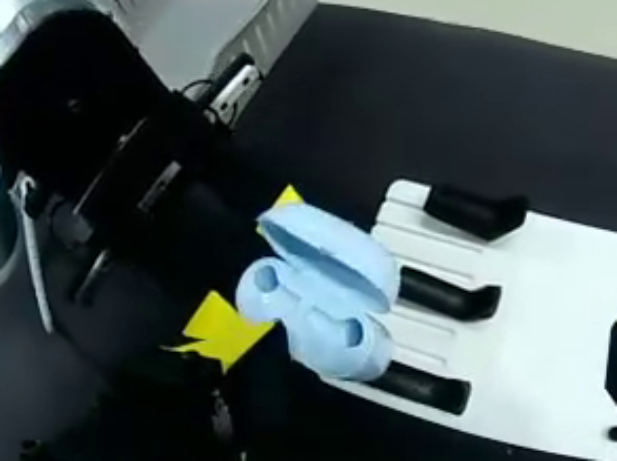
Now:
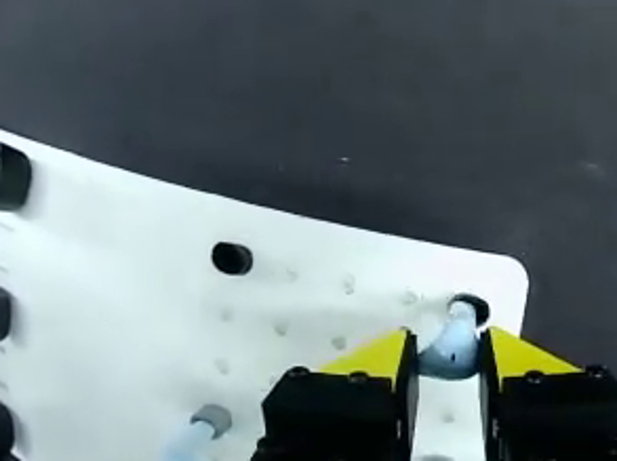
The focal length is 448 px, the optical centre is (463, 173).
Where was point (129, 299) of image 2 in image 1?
[588, 289]
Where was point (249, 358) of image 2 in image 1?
out of view
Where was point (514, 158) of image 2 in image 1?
out of view
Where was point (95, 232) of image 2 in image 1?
[561, 255]
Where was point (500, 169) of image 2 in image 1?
out of view
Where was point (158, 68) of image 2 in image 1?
[582, 174]
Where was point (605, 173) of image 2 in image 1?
out of view
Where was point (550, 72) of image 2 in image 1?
out of view
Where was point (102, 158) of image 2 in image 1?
[553, 217]
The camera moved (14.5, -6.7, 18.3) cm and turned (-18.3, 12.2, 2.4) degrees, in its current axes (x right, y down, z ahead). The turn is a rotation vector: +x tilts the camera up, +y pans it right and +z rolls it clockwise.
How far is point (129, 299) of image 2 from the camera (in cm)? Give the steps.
In image 1: (588, 289)
Lens distortion: too large to triangulate
Estimated depth ~ 12.6 cm
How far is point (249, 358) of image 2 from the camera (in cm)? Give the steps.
In image 1: out of view, so can't triangulate
Estimated depth ~ 13.0 cm
